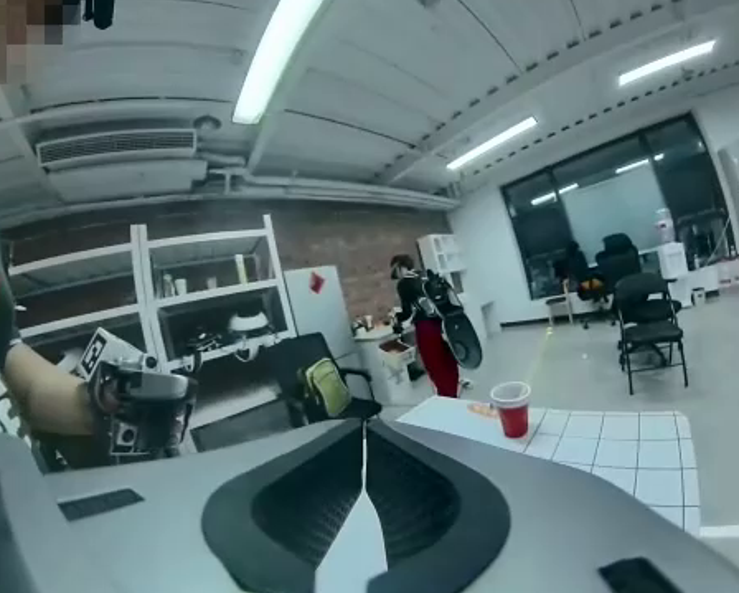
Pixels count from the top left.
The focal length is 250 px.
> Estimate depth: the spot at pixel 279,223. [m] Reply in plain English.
Its depth is about 2.70 m.
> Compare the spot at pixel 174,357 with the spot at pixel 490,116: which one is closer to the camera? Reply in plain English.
The spot at pixel 174,357 sits closer.
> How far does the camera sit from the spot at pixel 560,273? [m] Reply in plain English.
3.51 m.
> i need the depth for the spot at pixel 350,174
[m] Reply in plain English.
Depth: 3.27 m.
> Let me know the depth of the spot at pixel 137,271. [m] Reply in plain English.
The camera is 1.30 m from the spot at pixel 137,271.
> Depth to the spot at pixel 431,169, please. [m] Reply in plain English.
Its depth is about 3.65 m.
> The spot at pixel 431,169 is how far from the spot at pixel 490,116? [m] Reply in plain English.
1.51 m
